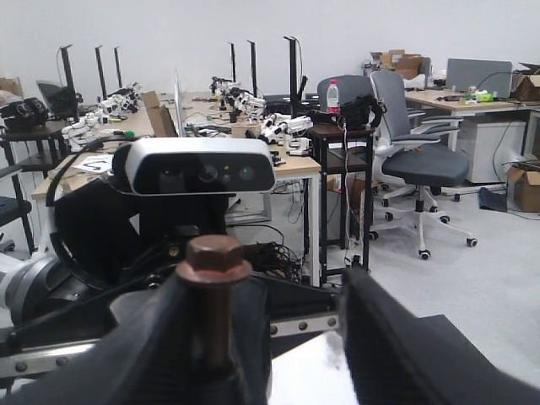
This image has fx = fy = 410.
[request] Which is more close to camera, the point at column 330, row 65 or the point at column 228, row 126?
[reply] The point at column 228, row 126 is nearer.
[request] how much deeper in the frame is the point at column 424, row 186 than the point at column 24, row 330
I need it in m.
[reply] It's 2.49 m farther away.
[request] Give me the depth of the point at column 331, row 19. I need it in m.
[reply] Its depth is about 3.94 m.
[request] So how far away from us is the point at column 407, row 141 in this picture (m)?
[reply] Approximately 2.32 m.
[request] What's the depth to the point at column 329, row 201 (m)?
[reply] About 2.44 m.
